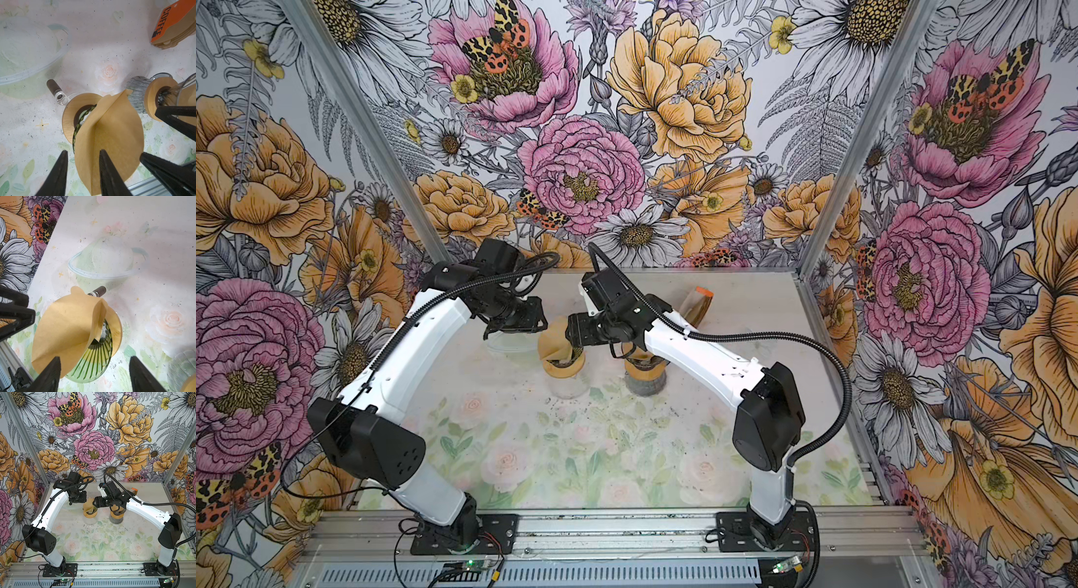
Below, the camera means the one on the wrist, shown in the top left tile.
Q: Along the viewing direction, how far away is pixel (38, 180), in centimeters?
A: Maybe 30.1 centimeters.
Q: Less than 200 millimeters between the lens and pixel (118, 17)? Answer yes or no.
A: no
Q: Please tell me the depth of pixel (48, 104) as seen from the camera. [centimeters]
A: About 29.1 centimeters from the camera.
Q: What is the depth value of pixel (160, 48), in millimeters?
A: Pixel (160, 48) sits about 402 millimeters away.
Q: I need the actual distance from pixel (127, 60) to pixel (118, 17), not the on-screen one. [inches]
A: roughly 4.8 inches
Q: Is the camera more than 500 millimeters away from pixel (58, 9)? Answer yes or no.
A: no
